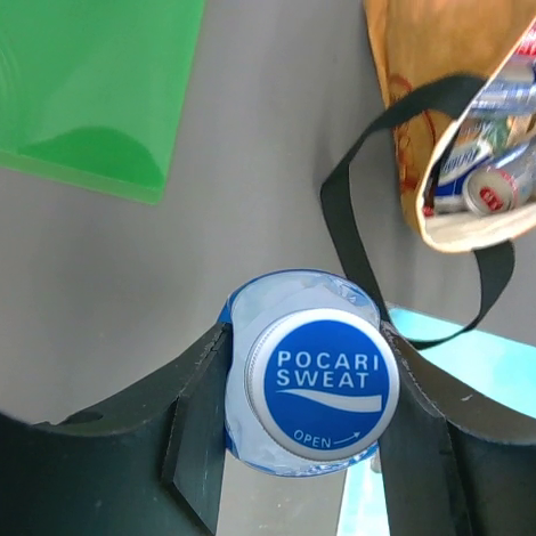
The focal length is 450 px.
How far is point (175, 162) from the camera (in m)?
0.400
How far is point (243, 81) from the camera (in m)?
0.436
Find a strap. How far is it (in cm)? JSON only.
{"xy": [449, 94], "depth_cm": 29.0}
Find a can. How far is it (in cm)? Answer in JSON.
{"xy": [495, 188], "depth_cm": 40.7}
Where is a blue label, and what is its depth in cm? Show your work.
Position in the image: (325, 379)
Opposite edges: (291, 332), (362, 438)
Apparent span = sqrt((362 - 291)^2 + (438 - 332)^2) = 128 px
Real span ≈ 2.9 cm
Distance = focal length * real span / apparent span = 450 * 2.9 / 128 = 10.2 cm
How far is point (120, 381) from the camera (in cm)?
36.1
